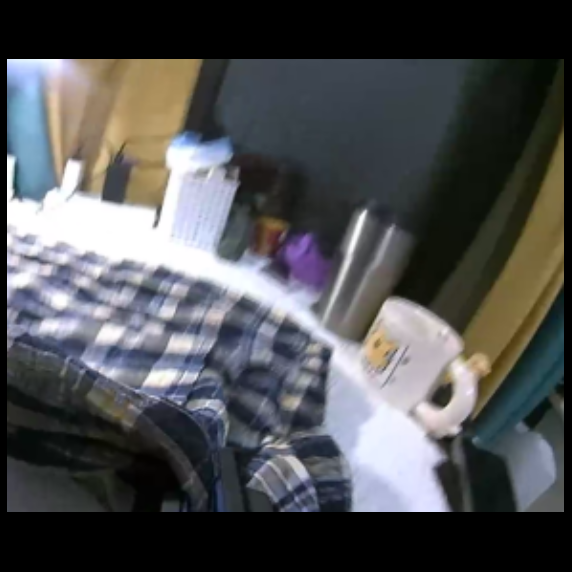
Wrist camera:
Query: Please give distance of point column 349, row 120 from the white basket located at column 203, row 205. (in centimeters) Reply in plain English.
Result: It's about 32.9cm.
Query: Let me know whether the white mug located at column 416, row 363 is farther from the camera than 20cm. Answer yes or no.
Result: Yes
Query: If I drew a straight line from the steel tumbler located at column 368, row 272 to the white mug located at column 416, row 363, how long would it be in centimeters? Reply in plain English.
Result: approx 12.8cm
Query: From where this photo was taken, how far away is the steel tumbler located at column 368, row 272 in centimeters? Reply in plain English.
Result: The depth is 43.5cm.
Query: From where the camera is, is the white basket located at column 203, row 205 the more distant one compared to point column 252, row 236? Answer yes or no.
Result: No
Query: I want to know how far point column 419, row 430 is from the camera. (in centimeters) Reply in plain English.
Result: The camera is 34.1cm from point column 419, row 430.
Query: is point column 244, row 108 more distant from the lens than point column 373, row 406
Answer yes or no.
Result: Yes
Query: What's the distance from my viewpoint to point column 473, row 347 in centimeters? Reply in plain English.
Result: The depth is 65.6cm.
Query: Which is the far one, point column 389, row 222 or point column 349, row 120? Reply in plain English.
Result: Point column 349, row 120, I'd say.
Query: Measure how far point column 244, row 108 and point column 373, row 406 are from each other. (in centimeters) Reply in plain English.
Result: Straight line: 52.9cm.
